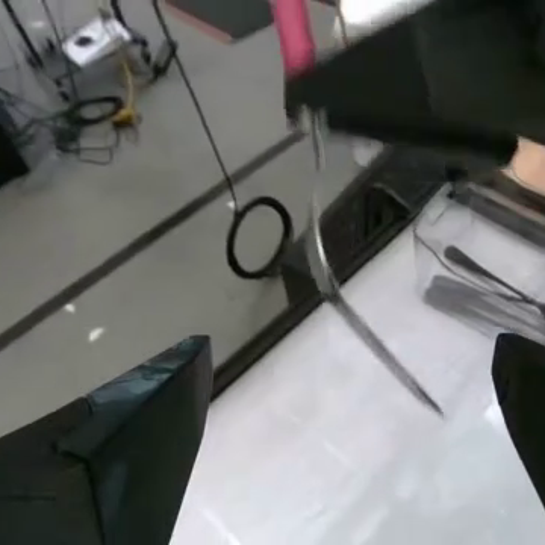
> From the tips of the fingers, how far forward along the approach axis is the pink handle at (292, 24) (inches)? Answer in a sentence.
Along the gripper's pointing direction, the pink handle at (292, 24) lies ahead of the fingertips by 3.2 in.
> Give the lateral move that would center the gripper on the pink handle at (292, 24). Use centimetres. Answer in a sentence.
I need to move sideways to line up with the pink handle at (292, 24), and the move is 1.3 cm left.
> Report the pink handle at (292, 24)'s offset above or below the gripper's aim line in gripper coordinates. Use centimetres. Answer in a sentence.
The up/down offset of the pink handle at (292, 24) from the tool axis, in the gripper's frame, is 7.8 cm up.
